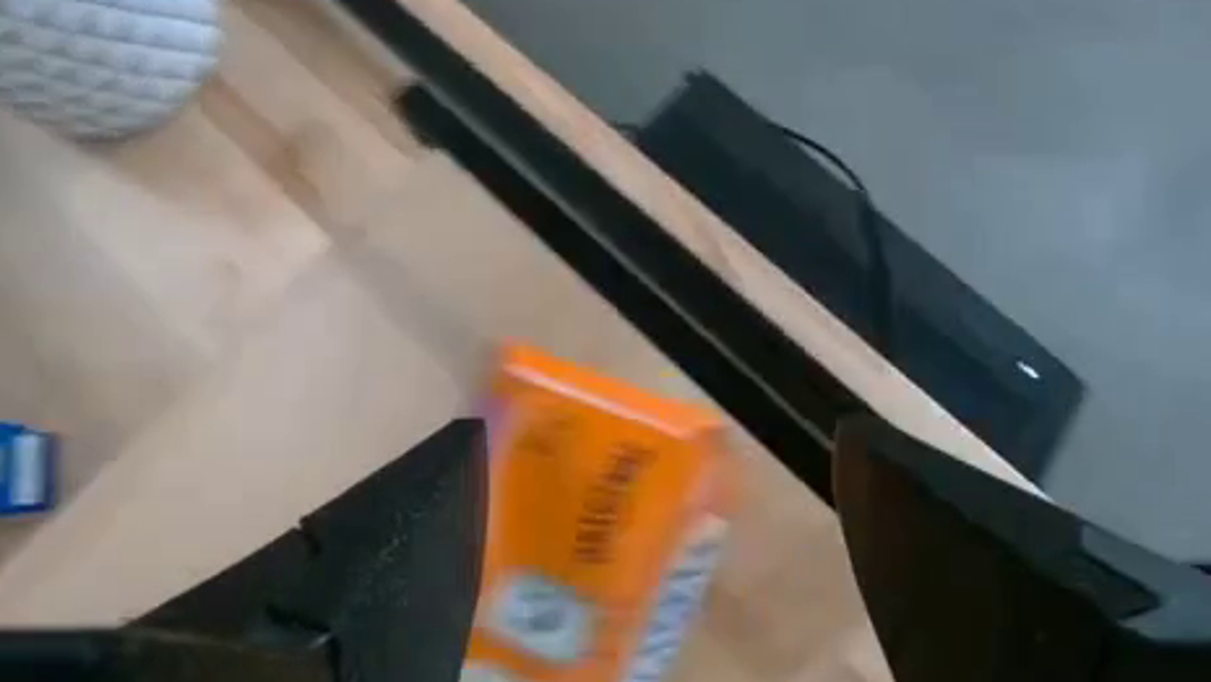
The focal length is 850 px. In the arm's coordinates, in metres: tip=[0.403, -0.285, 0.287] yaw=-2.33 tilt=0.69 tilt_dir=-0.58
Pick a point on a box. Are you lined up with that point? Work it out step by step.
Box: at (589, 545)
Where the gripper would land if lowered vertically: (672, 465)
Offset right in the image ≈ -0.012 m
Offset up in the image ≈ -0.011 m
Image right, in the arm's axes = (cos(yaw), sin(yaw)) = (cos(-2.33), sin(-2.33)) = (-0.688, -0.725)
Image up, in the arm's axes = (-sin(yaw), cos(yaw)) = (0.725, -0.688)
Move = offset right × image right + offset up × image up = -0.012 × (-0.688, -0.725) + (-0.011) × (0.725, -0.688) = (0.000, 0.016) m
Goal = tip + move = (0.403, -0.285) + (0.000, 0.016) = (0.403, -0.269) m
Length of the move = √(0.000² + 0.016²) = 0.016 m
Lined up (within 0.02 m)? 0.016 < 0.02, so yes
